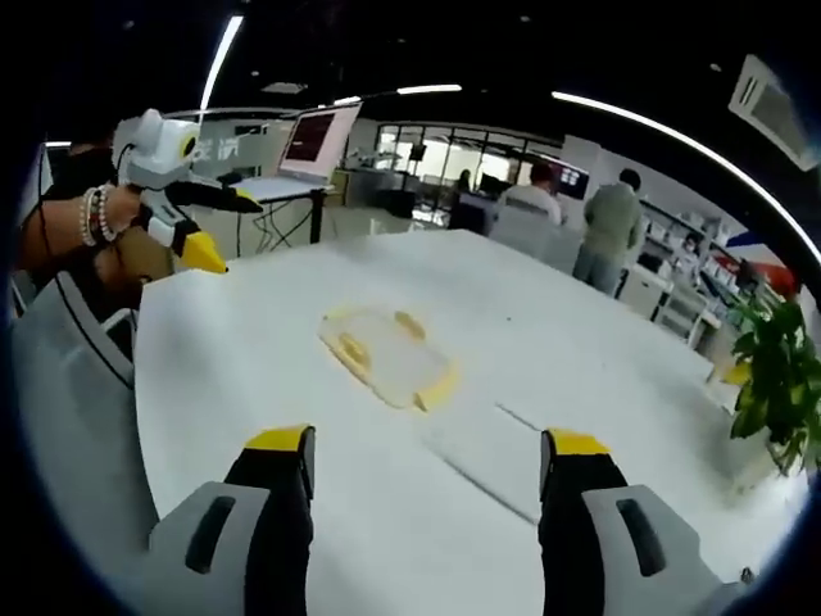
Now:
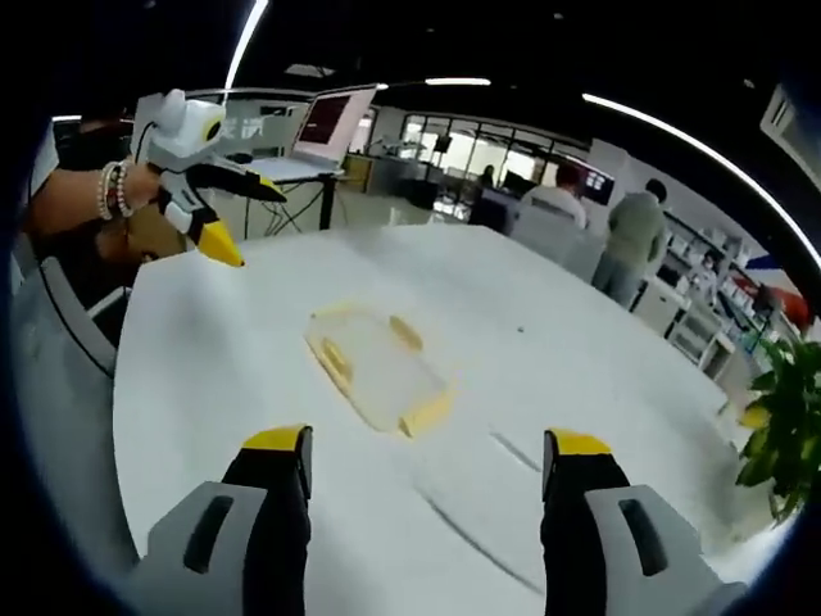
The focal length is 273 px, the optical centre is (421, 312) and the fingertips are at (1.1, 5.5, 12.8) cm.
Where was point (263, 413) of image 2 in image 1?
[285, 404]
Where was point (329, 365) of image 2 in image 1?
[345, 357]
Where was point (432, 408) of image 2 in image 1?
[440, 386]
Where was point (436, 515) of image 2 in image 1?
[453, 471]
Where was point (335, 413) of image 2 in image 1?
[354, 397]
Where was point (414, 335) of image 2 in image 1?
[418, 327]
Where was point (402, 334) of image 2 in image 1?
[407, 326]
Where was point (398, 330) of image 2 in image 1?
[404, 323]
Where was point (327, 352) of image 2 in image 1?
[345, 345]
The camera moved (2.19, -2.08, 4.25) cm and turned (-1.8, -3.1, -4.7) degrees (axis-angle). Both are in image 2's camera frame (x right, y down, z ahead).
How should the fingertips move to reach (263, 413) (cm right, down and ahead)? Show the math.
Same point in image 1: (285, 404)
Lens distortion: too large to triangulate
Depth by eye ≈ 21.5 cm
Right of the camera ≈ -15.1 cm
Down from the camera ≈ 9.7 cm
Offset = (right, down, depth) - fingertips = (-15.1, 9.7, 21.5) - (1.1, 5.5, 12.8) = (-16.2, 4.2, 8.7) cm
Would the fingertips close on that exact spot? no
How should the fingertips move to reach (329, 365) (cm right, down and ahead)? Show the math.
Same point in image 1: (345, 357)
Lens distortion: too large to triangulate
Depth by eye ≈ 27.6 cm
Right of the camera ≈ -9.9 cm
Down from the camera ≈ 5.6 cm
Offset = (right, down, depth) - fingertips = (-9.9, 5.6, 27.6) - (1.1, 5.5, 12.8) = (-11.0, 0.1, 14.8) cm
Would the fingertips close on that exact spot? no
